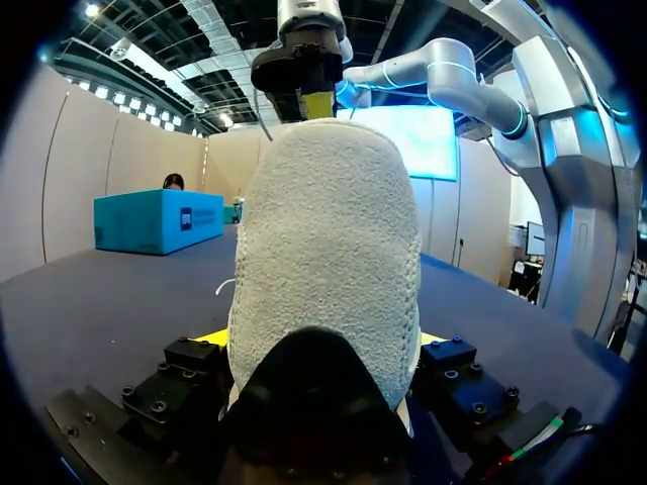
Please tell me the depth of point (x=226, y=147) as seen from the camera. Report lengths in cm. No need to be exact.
239 centimetres

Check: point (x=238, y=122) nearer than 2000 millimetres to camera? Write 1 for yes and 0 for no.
0

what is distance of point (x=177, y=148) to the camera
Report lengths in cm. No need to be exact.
201 centimetres

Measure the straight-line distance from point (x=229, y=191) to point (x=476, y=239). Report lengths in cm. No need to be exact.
309 centimetres

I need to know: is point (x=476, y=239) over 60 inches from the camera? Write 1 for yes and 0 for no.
1

